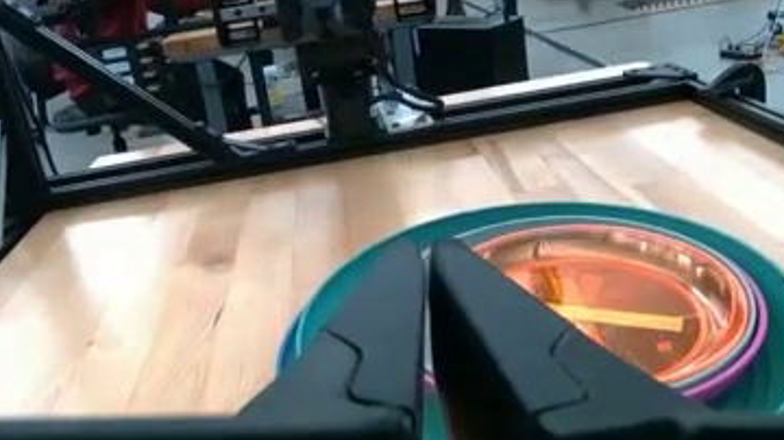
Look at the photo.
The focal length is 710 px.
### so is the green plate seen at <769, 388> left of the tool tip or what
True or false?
False.

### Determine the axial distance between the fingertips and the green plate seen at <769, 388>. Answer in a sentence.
Along the tool axis, the green plate seen at <769, 388> sits beyond the tool tip by 13.3 cm.

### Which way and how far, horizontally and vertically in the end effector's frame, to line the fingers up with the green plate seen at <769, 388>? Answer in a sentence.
The sideways and vertical offset from the gripper's axis to the green plate seen at <769, 388> is 15.2 cm right and 12.6 cm down.

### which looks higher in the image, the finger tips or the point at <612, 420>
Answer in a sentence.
The finger tips are higher in the image.

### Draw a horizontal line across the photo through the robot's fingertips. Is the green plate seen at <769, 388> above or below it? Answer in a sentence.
In the photo, the green plate seen at <769, 388> is below the robot's fingertips.

